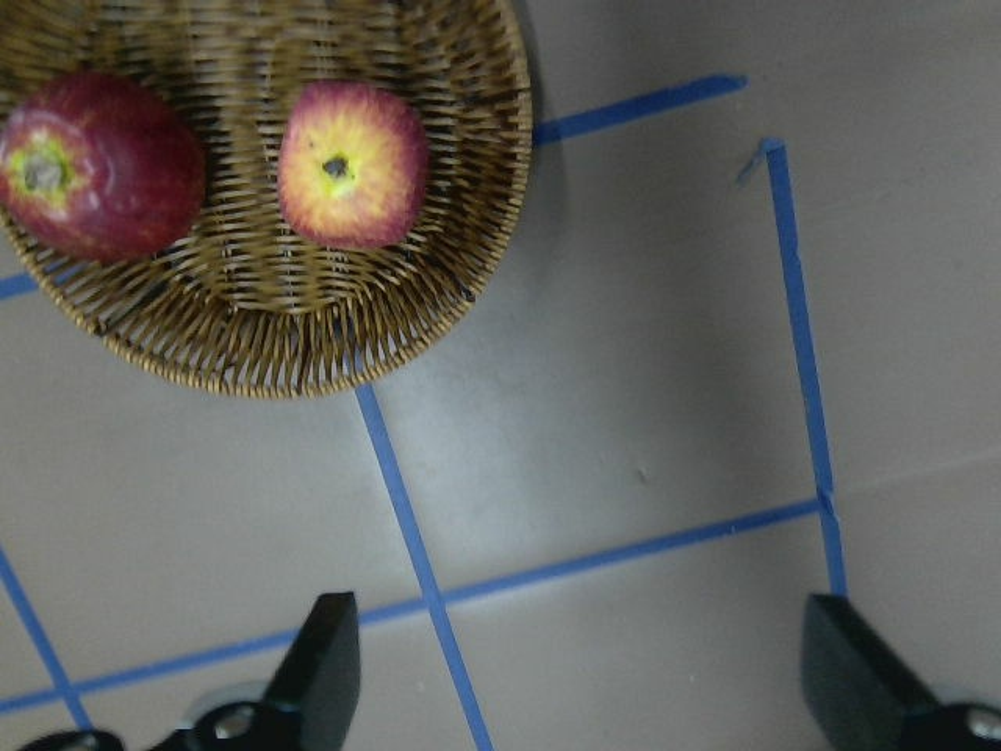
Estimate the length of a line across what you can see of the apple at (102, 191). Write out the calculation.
True span ~ 7.5 cm
Edges: (102, 74), (102, 260)
Span in pixels = 260 - 74 = 186 px
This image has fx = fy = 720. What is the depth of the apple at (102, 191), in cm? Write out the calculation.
Distance from the camera = focal length * true span / span in pixels = 720 * 7.5 / 186 = 29.0 cm
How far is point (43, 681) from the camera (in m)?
0.44
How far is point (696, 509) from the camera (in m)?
0.42
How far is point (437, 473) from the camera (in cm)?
40.8
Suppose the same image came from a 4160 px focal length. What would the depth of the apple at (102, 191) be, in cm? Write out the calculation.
Distance from the camera = focal length * true span / span in pixels = 4160 * 7.5 / 186 = 167.7 cm
